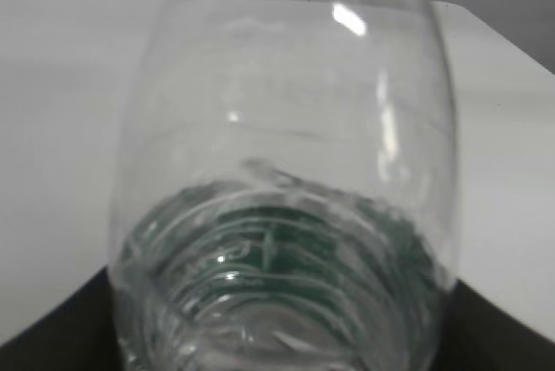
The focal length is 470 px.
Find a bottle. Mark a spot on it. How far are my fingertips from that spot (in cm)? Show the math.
Where the fingertips would meet: at (270, 264), depth ≈ 12.0 cm
Bottle: at (260, 104), depth ≈ 34.9 cm
Ahead = object depth - fingertip depth = 34.9 - 12.0 = 22.9 cm
Right of the fingertips ≈ -0.2 cm
Down from the fingertips ≈ -5.0 cm
Distance = sqrt(ahead^2 + right^2 + down^2) = sqrt(22.9^2 + (-0.2)^2 + (-5.0)^2) = 23.4 cm
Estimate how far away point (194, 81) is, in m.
0.374
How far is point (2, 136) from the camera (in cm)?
29.5
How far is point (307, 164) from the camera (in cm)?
29.1
